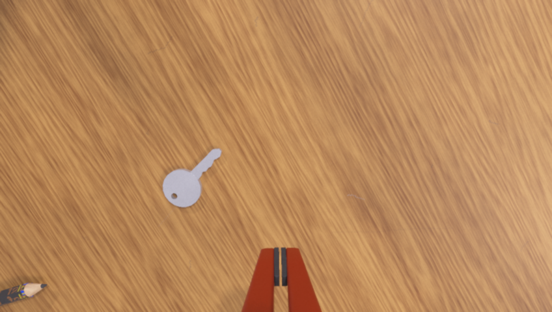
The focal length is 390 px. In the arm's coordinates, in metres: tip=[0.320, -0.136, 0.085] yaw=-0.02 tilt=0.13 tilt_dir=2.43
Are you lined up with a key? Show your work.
Key: at (188, 181)
Where the gripper would land: (293, 182)
Gap right in the image ≈ -0.064 m
Gap up in the image ≈ 0.001 m
Image right, in the arm's axes = (cos(yaw), sin(yaw)) = (cos(-0.02), sin(-0.02)) = (1.000, -0.020)
Image up, in the arm's axes = (-sin(yaw), cos(yaw)) = (0.020, 1.000)
Move = gap right · image right + gap up · image up = -0.064 · (1.000, -0.020) + 0.001 · (0.020, 1.000) = (-0.064, 0.002) m
Goal = tip + move = (0.320, -0.136) + (-0.064, 0.002) = (0.256, -0.134) m
Distance to move = √((-0.064)² + 0.002²) = 0.064 m
Lined up (within 0.02 m)? 0.064 ≥ 0.02, so no
